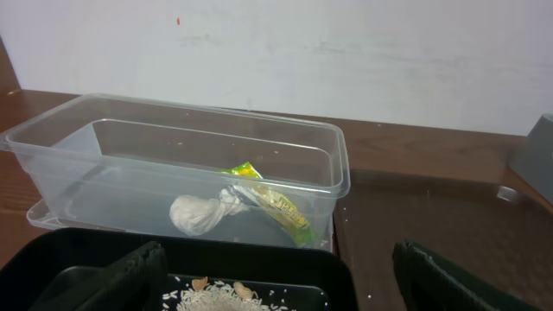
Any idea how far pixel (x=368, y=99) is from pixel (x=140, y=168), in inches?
19.3 in
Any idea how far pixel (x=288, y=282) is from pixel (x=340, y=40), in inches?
17.8 in
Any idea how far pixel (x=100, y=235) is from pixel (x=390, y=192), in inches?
14.0 in
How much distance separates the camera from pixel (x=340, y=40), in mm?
538 mm
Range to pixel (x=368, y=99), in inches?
23.5 in
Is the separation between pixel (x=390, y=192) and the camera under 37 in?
yes
